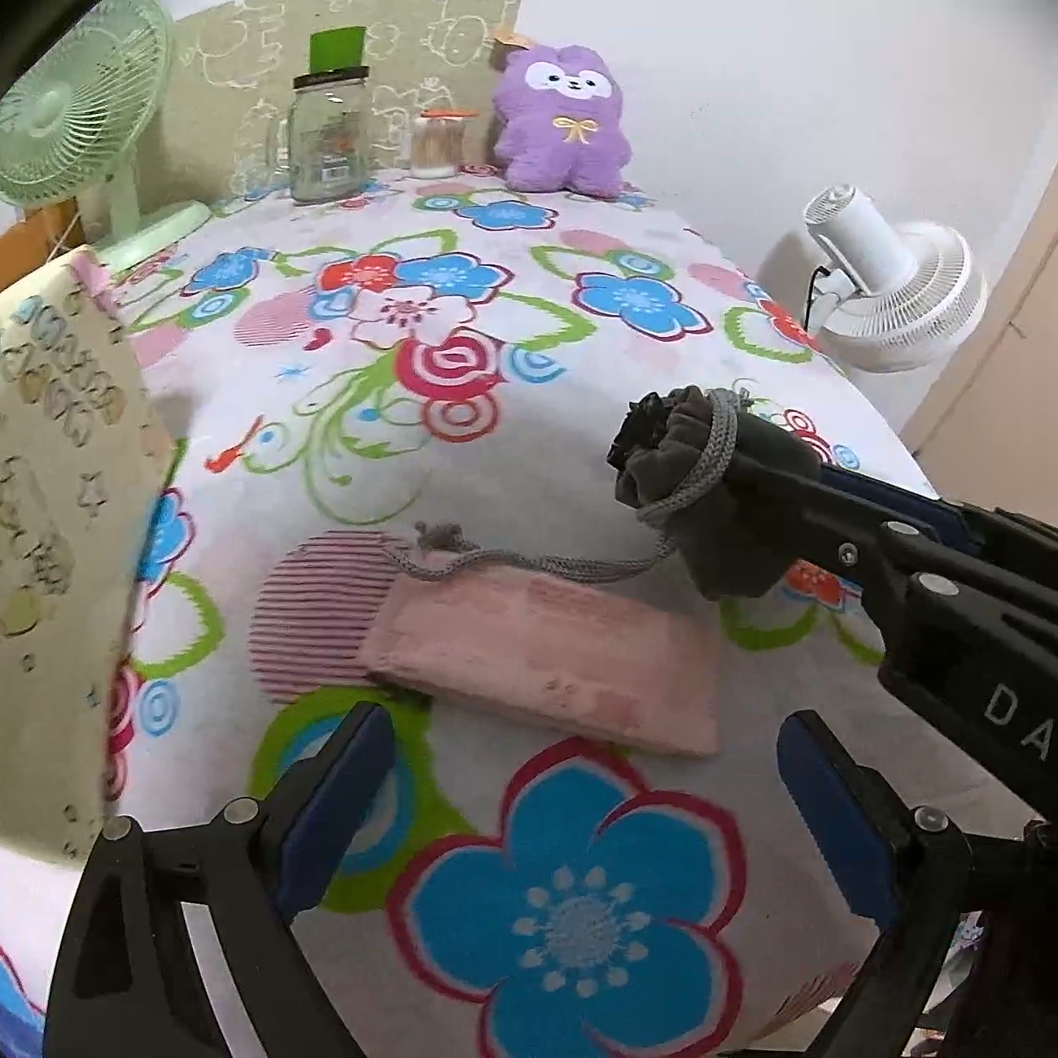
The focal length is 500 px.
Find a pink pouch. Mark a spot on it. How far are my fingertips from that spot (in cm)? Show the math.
Where the fingertips would meet: pixel (581, 699), depth ≈ 13.1 cm
Pink pouch: pixel (506, 640), depth ≈ 12.6 cm
Forward = object depth - fingertip depth = 12.6 - 13.1 = -0.5 cm
Right of the fingertips ≈ -1.9 cm
Down from the fingertips ≈ -1.7 cm
Distance = √(forward² + right² + down²) = √((-0.5)² + (-1.9)² + (-1.7)²) = 2.6 cm
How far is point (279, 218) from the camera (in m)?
0.303
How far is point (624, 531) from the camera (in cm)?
16.3
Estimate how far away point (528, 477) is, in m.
0.169
